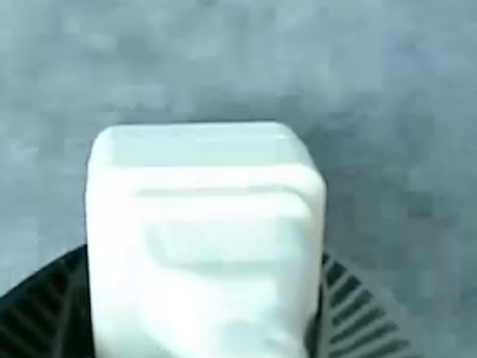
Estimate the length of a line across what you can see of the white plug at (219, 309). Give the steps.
Physical size ≈ 3.1 cm
Edge pixels: (93, 316), (315, 305)
Size in pixels = sqrt((315 - 93)^2 + (316 - 305)^2) = 222 px
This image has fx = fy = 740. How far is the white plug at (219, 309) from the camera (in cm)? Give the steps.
Depth = focal length * physical size / size in pixels = 740 * 3.1 / 222 = 10.3 cm
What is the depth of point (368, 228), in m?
0.136
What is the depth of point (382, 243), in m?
0.138
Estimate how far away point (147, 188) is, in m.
0.097
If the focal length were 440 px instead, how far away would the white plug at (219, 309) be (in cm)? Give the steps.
Depth = focal length * physical size / size in pixels = 440 * 3.1 / 222 = 6.1 cm
